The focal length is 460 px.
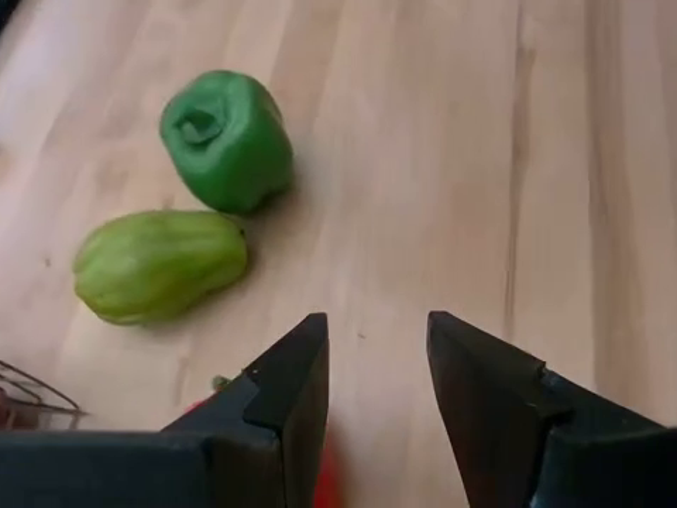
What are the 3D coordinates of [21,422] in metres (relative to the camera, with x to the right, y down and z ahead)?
(-0.204, 0.109, 0.288)

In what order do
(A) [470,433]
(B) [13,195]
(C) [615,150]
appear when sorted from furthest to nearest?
(B) [13,195] → (C) [615,150] → (A) [470,433]

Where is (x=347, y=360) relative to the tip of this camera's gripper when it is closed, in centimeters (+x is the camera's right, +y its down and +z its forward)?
(-0.3, 4.3, 16.2)

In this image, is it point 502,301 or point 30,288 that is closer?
point 502,301

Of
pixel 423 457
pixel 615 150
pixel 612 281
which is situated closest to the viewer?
pixel 423 457

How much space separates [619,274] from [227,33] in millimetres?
357

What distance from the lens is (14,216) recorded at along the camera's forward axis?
35.6 centimetres

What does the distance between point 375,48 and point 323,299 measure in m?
0.21

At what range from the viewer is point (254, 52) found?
38.2 centimetres

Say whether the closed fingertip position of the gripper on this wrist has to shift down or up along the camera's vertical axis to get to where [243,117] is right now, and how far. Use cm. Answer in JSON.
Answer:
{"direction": "up", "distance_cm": 9.7}

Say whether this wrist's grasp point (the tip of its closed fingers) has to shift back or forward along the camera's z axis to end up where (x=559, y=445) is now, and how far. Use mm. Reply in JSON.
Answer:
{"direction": "back", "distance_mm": 55}

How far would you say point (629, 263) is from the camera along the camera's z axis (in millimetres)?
268

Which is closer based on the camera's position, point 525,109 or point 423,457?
point 423,457

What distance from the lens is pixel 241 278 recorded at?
11.93 inches

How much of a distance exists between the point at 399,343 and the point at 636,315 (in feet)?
0.44

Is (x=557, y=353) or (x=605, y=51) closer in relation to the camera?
(x=557, y=353)

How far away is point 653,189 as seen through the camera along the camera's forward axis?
0.927ft

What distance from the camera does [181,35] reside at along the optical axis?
0.41m

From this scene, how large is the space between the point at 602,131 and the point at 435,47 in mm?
137

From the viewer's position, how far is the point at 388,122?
33.4cm

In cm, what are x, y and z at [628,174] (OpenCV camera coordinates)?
(18.3, -5.0, 28.9)

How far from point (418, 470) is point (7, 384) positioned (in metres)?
0.27

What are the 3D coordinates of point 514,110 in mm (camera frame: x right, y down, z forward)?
(122, -100, 320)

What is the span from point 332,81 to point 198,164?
0.493ft

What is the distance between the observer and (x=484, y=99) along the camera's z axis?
0.33m

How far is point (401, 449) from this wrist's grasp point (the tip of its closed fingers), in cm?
16.5

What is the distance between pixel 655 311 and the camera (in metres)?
0.26
